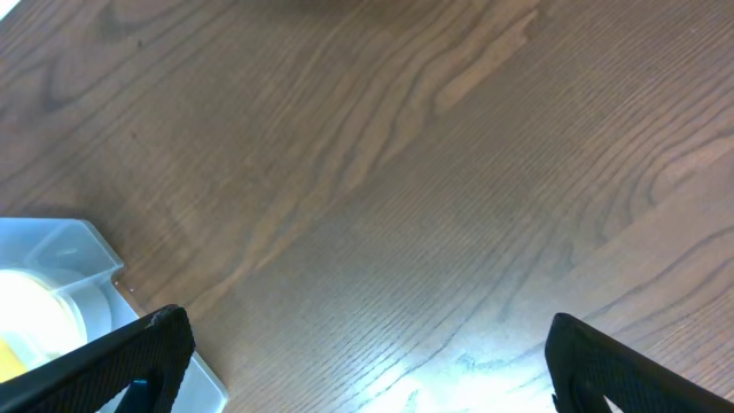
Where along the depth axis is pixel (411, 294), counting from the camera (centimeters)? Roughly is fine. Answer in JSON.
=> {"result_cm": 34}
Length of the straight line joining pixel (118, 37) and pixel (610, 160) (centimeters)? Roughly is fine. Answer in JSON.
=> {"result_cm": 46}
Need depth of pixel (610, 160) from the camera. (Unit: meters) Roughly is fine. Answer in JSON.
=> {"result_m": 0.32}
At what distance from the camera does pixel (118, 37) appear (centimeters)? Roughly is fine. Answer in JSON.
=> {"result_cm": 35}
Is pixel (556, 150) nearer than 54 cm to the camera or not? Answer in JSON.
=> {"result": true}
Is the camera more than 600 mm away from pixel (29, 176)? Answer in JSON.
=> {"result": false}
